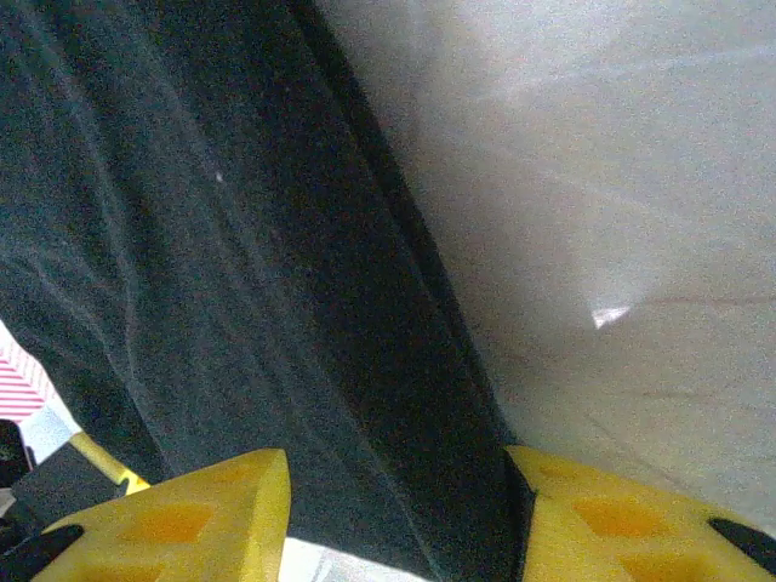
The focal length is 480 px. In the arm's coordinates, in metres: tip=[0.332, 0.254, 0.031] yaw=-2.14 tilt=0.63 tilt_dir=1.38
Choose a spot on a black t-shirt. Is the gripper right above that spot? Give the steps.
Black t-shirt: at (183, 218)
Where the gripper would land: (389, 472)
Gap right in the image ≈ -0.067 m
Gap up in the image ≈ 0.029 m
Image right, in the arm's axes = (cos(yaw), sin(yaw)) = (cos(-2.14), sin(-2.14)) = (-0.539, -0.842)
Image up, in the arm's axes = (-sin(yaw), cos(yaw)) = (0.842, -0.539)
Move = gap right × image right + gap up × image up = -0.067 × (-0.539, -0.842) + 0.029 × (0.842, -0.539) = (0.061, 0.041) m
New position = tip + move = (0.332, 0.254) + (0.061, 0.041) = (0.393, 0.295) m
Length of the move = √(0.061² + 0.041²) = 0.073 m
Lined up (within 0.02 m)? 0.073 ≥ 0.02, so no
